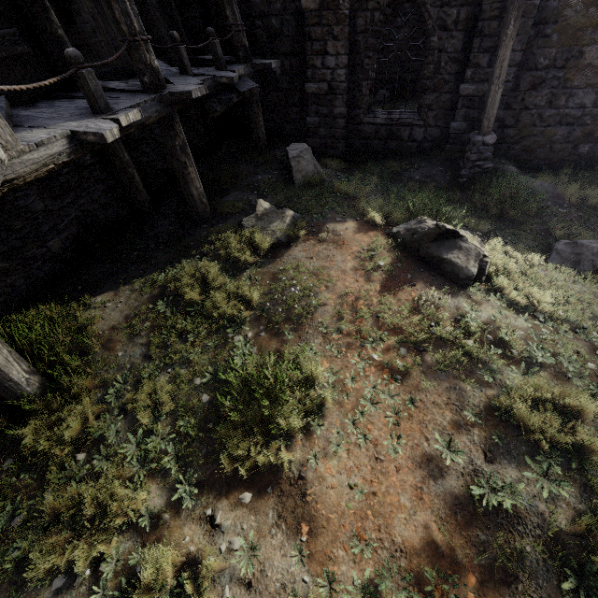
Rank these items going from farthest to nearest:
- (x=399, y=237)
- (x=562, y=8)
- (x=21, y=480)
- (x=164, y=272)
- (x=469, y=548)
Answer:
1. (x=562, y=8)
2. (x=164, y=272)
3. (x=399, y=237)
4. (x=21, y=480)
5. (x=469, y=548)

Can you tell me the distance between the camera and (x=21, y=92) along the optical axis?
208 inches

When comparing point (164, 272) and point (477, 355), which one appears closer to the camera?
point (477, 355)

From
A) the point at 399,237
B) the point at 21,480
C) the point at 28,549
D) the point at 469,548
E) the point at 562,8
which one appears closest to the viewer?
the point at 469,548

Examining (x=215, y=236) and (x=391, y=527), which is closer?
(x=391, y=527)

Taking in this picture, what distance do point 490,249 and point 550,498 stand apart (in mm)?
4096

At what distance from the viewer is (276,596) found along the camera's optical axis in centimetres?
272

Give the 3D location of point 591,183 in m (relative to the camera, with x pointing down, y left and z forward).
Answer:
(-3.49, -8.87, 9.05)

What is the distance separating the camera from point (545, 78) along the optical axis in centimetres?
845

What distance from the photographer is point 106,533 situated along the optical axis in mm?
3105

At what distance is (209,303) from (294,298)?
1.45m

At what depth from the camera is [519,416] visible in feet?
10.9

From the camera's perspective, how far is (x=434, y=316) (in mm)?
4480

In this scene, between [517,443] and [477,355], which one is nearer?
[517,443]

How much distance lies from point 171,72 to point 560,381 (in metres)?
8.91

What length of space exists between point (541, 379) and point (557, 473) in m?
0.99

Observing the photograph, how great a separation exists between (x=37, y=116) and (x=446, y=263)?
22.1ft

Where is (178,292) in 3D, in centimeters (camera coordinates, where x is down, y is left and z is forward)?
(-11, 224, 557)

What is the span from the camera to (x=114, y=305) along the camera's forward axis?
18.4 feet

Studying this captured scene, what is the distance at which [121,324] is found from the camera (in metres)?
5.12

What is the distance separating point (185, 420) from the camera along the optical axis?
3.83m

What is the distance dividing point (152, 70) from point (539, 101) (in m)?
10.4

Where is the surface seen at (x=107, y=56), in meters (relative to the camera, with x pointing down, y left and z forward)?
(-5.61, 4.42, 6.91)
